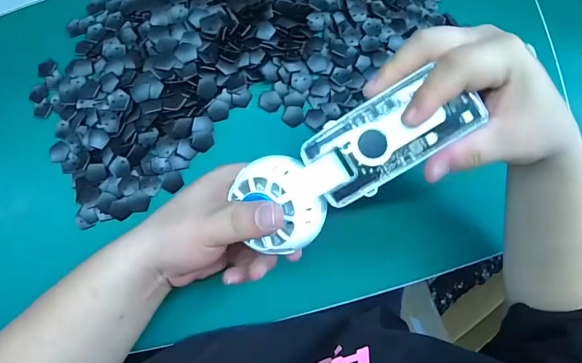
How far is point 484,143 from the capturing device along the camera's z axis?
0.214 metres

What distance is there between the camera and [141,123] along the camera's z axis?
0.317 m

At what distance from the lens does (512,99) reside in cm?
20.2

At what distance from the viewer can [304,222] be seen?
9.81 inches

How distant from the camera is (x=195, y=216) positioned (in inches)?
10.00

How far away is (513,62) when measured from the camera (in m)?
0.193

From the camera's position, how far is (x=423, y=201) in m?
0.402

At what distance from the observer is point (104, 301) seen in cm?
25.9

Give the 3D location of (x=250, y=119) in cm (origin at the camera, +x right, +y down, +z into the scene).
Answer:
(-3.5, -5.5, 35.5)

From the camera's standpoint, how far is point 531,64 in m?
0.195
